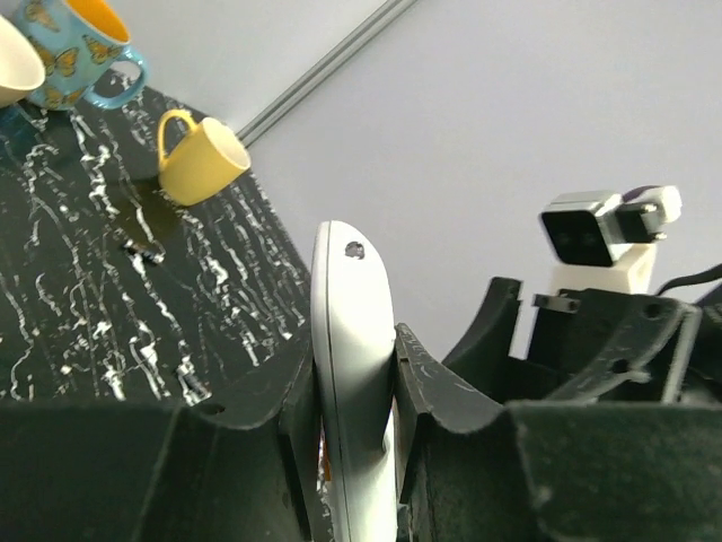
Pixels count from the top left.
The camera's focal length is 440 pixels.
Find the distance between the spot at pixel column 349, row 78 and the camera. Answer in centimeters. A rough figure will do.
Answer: The depth is 87 cm.
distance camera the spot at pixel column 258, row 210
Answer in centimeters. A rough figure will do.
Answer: Around 79 cm.
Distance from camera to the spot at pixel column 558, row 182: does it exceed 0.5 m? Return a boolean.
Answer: true
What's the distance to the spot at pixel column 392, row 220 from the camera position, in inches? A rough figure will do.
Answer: 33 in.
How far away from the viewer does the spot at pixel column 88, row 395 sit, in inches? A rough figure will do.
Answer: It's about 13 in away.
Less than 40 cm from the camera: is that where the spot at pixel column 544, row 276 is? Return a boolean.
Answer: false
